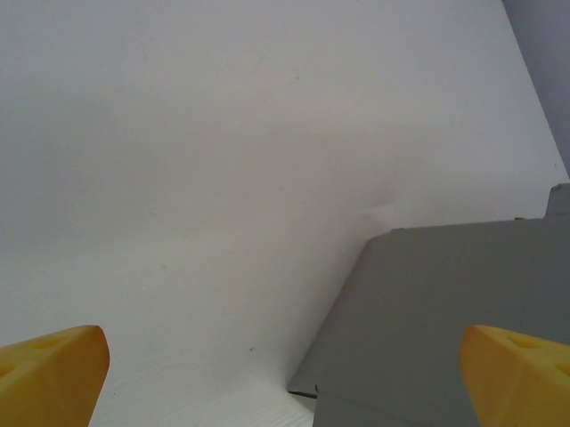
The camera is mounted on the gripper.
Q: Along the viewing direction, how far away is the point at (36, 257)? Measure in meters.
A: Maybe 0.196 m.
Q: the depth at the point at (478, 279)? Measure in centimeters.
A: The depth is 20.0 cm.
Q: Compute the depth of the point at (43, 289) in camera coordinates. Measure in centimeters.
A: Approximately 19.4 cm.
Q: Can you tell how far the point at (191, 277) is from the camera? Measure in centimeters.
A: It's about 23.6 cm away.
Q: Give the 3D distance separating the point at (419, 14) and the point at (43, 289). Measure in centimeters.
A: approx 53.7 cm
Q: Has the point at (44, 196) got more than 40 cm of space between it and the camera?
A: nope
